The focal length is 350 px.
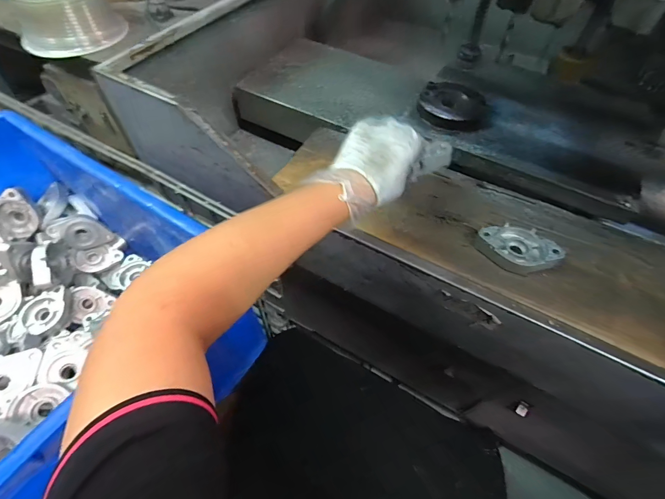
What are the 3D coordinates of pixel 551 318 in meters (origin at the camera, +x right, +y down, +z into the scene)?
(0.254, 0.080, 0.403)

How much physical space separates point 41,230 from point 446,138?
29.03 inches

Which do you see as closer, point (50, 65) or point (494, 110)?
point (494, 110)

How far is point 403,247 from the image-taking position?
45.9 cm

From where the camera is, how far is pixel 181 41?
59.3cm

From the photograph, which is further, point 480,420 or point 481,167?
point 480,420

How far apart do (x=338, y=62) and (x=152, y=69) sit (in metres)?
0.381

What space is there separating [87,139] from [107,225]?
21.5 cm

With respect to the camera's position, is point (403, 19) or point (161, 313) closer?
point (161, 313)

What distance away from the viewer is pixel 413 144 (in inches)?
15.15

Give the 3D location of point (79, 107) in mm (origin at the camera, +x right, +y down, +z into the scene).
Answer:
(-971, -544, 1326)

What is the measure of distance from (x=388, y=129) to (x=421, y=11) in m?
0.860

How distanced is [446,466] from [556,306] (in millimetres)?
387

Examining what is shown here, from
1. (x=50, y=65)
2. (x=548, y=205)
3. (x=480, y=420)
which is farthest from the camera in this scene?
(x=50, y=65)

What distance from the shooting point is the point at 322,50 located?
31.42 inches

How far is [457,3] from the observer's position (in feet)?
1.532

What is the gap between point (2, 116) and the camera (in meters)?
0.561

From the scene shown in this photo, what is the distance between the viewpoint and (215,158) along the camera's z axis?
480mm

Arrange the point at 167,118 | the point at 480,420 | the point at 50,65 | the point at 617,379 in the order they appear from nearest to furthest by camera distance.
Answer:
the point at 617,379 < the point at 167,118 < the point at 480,420 < the point at 50,65

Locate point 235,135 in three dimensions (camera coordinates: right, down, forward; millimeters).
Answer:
(-225, -266, 804)

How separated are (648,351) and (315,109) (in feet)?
2.016

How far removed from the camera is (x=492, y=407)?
0.876 metres

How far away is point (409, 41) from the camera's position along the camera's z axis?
3.557ft
